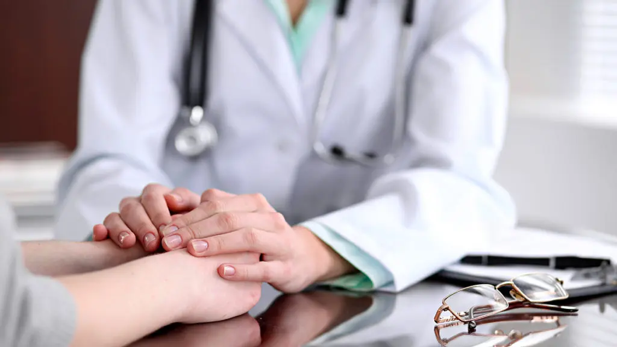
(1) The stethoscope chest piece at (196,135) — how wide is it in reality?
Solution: The stethoscope chest piece at (196,135): about 0.048m.
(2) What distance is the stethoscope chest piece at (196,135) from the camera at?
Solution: Looks like 1.368m.
